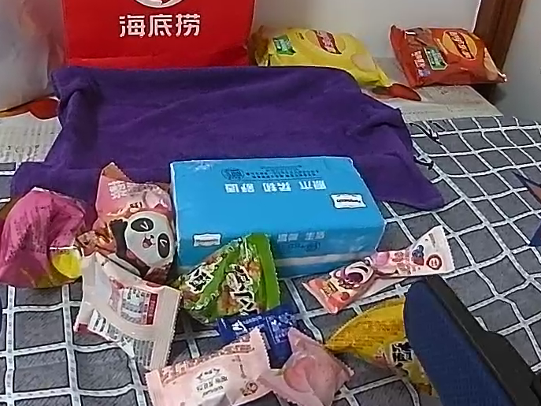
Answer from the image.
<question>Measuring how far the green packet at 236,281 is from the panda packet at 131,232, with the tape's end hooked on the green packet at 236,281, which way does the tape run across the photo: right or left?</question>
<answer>left</answer>
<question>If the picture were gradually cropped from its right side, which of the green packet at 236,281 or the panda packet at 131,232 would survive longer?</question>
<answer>the panda packet</answer>
